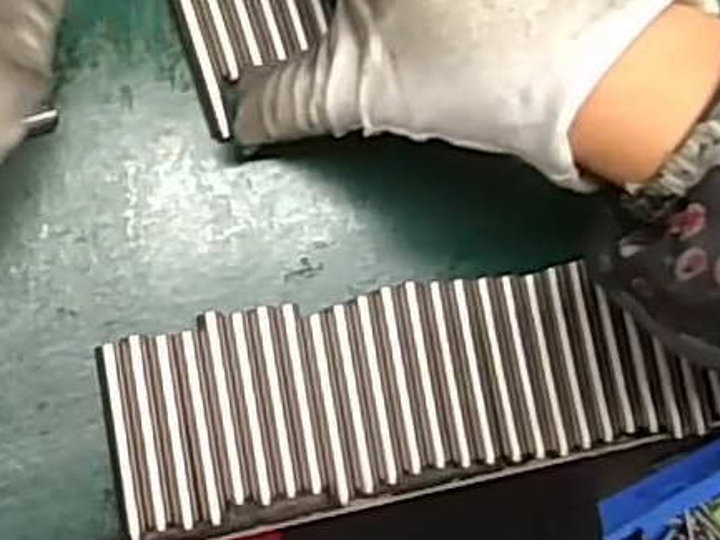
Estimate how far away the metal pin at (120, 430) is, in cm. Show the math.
Edges: (107, 343), (134, 539)
Actual span: about 6.0 cm
Apparent span = sqrt((134 - 107)^2 + (539 - 343)^2) = 198 px
Focal length: about 1010 px
Distance from the camera = focal length * actual span / apparent span = 1010 * 6.0 / 198 = 30.6 cm
